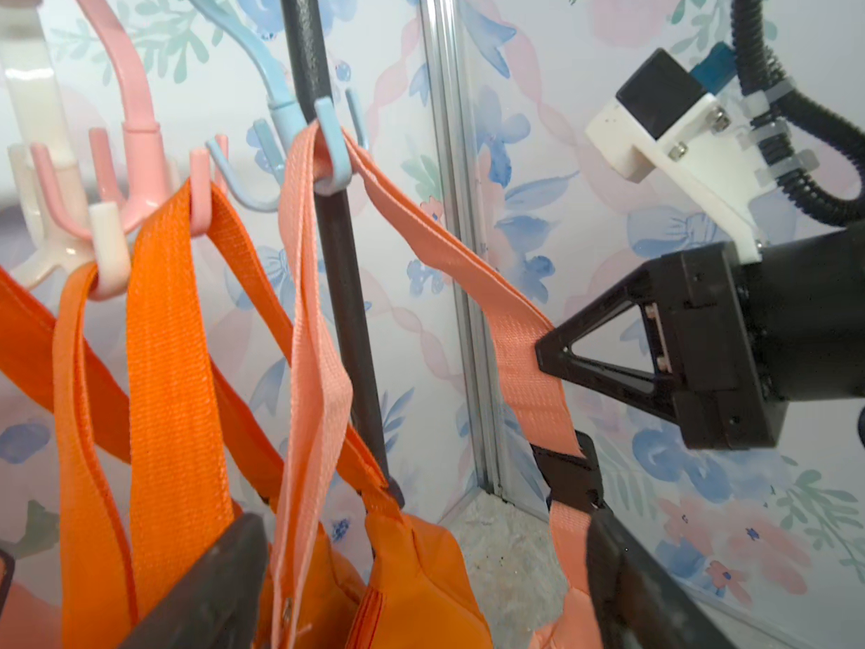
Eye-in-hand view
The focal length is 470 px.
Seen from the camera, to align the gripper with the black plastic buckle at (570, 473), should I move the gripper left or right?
right
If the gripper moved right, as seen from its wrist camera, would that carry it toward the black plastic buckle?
yes
